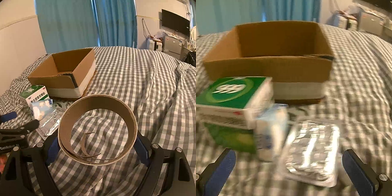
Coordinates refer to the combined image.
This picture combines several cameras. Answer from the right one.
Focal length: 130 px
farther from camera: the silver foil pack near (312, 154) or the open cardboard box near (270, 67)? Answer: open cardboard box
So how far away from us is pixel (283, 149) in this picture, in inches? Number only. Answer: 6.1
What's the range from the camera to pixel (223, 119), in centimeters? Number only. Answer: 12.9
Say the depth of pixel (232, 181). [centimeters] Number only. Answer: 13.4
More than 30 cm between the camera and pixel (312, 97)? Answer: No.
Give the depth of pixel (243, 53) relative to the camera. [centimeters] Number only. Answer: 35.3
